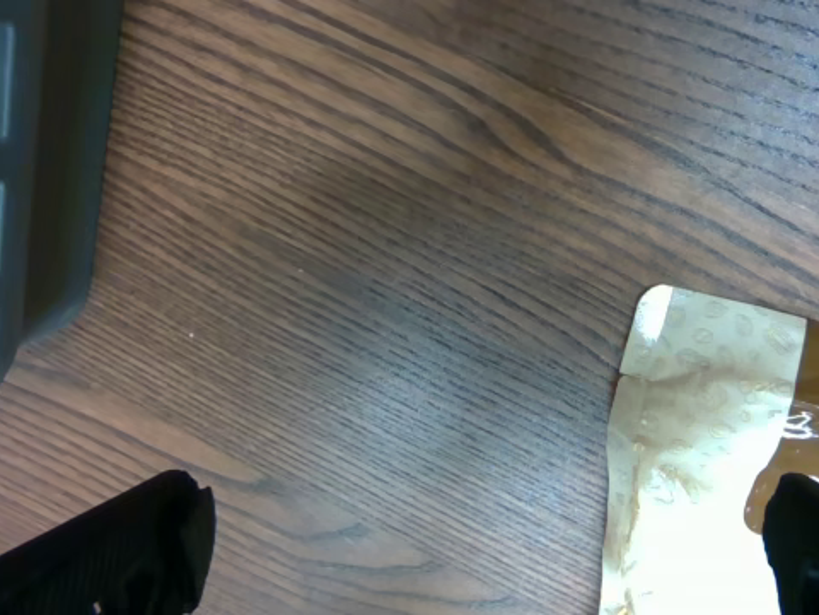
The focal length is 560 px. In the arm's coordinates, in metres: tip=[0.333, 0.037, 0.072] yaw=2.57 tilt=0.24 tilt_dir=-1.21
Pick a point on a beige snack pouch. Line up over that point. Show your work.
Beige snack pouch: at (761, 395)
Where the gripper would land: (518, 337)
Gap right in the image ≈ 0.071 m
Gap up in the image ≈ -0.010 m
Image right, in the arm's axes = (cos(yaw), sin(yaw)) = (cos(2.57), sin(2.57)) = (-0.841, 0.541)
Image up, in the arm's axes = (-sin(yaw), cos(yaw)) = (-0.541, -0.841)
Move = gap right · image right + gap up · image up = 0.071 · (-0.841, 0.541) + (-0.010) · (-0.541, -0.841) = (-0.054, 0.047) m
Target = tip + move = (0.333, 0.037) + (-0.054, 0.047) = (0.279, 0.084) m
Distance to move = √((-0.054)² + 0.047²) = 0.072 m
Already lined up (within 0.02 m)? 0.072 ≥ 0.02, so no
